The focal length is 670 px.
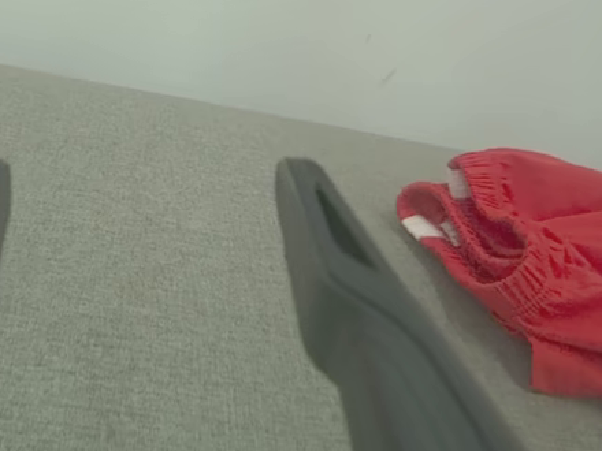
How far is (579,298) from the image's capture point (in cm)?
30.8

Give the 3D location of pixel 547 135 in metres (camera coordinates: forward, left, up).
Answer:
(0.754, -0.249, 0.096)

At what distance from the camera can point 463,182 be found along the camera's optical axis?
1.234ft

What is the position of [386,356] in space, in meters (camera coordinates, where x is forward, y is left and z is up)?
(0.078, -0.009, -0.014)

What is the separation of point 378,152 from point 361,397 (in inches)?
16.36

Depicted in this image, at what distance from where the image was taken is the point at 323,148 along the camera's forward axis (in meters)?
0.46

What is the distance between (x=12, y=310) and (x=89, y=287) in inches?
1.36

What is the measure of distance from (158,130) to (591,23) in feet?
1.59

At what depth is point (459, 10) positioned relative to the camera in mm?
661

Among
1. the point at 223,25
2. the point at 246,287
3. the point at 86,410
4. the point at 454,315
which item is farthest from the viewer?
the point at 223,25

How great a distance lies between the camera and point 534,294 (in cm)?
31.1

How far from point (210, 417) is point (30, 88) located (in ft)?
0.92

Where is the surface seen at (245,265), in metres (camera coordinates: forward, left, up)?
(0.311, 0.025, -0.018)

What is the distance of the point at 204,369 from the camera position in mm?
254

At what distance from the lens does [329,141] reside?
480 mm

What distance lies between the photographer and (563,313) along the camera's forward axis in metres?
0.31

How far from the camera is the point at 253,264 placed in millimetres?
315

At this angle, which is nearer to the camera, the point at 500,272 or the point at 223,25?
the point at 500,272

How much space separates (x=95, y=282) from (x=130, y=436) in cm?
7.2

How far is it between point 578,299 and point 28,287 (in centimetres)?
22.5

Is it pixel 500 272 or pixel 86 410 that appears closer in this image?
pixel 86 410

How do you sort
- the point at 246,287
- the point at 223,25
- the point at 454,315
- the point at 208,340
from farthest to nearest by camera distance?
the point at 223,25 → the point at 454,315 → the point at 246,287 → the point at 208,340

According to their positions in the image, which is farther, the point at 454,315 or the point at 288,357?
the point at 454,315
